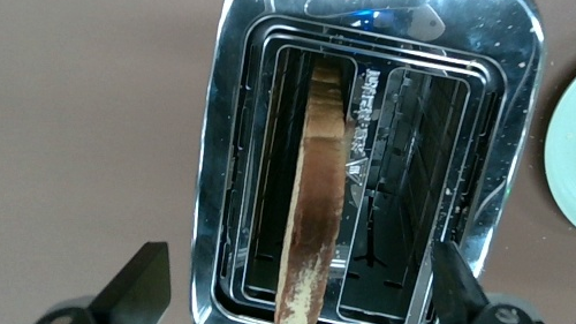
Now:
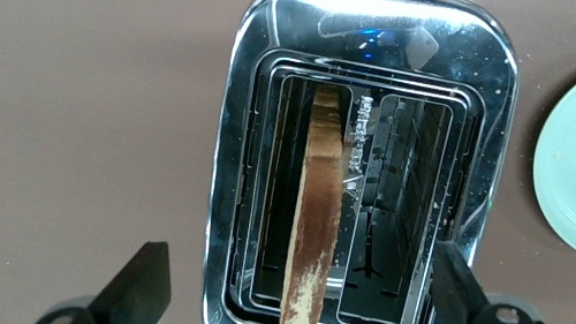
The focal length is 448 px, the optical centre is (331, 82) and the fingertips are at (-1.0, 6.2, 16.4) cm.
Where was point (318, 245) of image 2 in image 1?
[318, 237]
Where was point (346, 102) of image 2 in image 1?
[348, 76]
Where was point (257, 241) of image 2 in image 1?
[250, 229]
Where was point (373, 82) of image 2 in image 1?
[380, 53]
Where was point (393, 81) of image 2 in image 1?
[402, 52]
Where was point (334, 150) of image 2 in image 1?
[336, 130]
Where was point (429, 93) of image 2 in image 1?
[443, 67]
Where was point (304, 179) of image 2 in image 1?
[302, 162]
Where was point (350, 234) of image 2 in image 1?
[353, 223]
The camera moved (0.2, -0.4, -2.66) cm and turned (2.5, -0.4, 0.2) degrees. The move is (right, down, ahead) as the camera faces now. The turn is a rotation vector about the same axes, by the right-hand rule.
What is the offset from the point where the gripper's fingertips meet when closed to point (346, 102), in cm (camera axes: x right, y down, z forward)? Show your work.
In image 1: (348, 76)
Lens distortion: small
Corrected for the turn = (348, 76) rotated by (-2.5, 0.4, -0.2) degrees = (351, 95)
Disparity in y = 95 - 102 = -7 px, too small to triangulate
Depth by eye ~ 23.5 cm
Right of the camera = (x - centre x) * depth / focal length = (346 - 331) * 23.5 / 448 = 0.8 cm
Down from the camera = (y - centre y) * depth / focal length = (102 - 82) * 23.5 / 448 = 1.0 cm
From the fingertips = (right, down, depth) - fingertips = (0.8, 1.0, 23.5) - (-1.0, 6.2, 16.4) = (1.8, -5.2, 7.1) cm
Would closing now pinch that exact spot? no
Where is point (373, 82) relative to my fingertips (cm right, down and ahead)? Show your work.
In image 1: (380, 53)
Lens distortion: small
Corrected for the turn = (380, 53) rotated by (-2.5, 0.4, -0.2) degrees = (383, 72)
Disparity in x = 383 - 373 = 10 px
Pixels from centre = 383 - 331 = 52 px
Depth = (focal length * move right - pixels from centre * move ahead) / disparity = (448 * 0.2 - 52 * (-2.66)) / 10 = (89.6 - (-138.32)) / 10 = 227.92 / 10 = 22.8 cm
Right of the camera = (x - centre x) * depth / focal length = (373 - 331) * 22.8 / 448 = 2.1 cm
Down from the camera = (y - centre y) * depth / focal length = (82 - 82) * 22.8 / 448 = 0.0 cm
From the fingertips = (right, down, depth) - fingertips = (2.1, 0.0, 22.8) - (-1.0, 6.2, 16.4) = (3.1, -6.2, 6.4) cm
Would closing now pinch that exact spot? no
